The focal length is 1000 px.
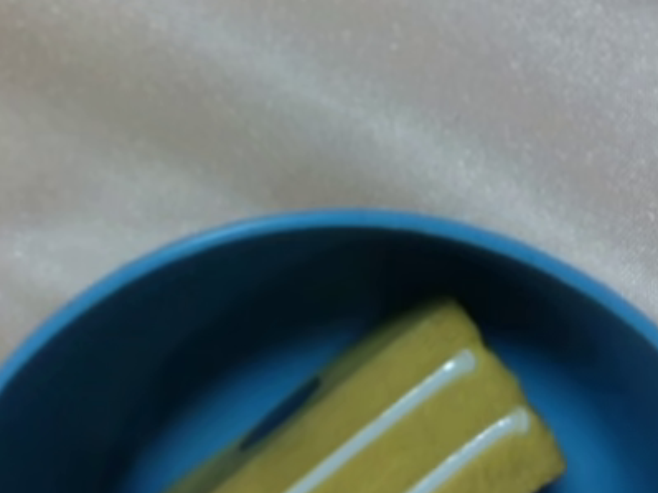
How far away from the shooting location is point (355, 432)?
148 mm

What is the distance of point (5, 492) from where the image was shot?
0.141 m

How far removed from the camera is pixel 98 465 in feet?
0.534

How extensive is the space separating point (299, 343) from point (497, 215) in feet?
0.138

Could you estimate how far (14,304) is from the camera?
17.8 centimetres

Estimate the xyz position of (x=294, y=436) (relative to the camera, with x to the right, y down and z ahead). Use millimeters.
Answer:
(-5, 29, 153)

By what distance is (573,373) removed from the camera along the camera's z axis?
169mm

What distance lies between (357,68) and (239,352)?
0.053 meters

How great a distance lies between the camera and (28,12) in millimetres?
174

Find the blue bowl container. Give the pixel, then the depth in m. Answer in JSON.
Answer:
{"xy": [91, 434], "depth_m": 0.159}

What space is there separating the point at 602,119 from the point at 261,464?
0.278ft

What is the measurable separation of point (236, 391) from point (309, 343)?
0.015 m

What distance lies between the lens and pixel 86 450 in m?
0.159

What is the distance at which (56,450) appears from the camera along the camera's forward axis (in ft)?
0.497

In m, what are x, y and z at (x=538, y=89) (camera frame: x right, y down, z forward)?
(0.037, -0.027, 0.178)
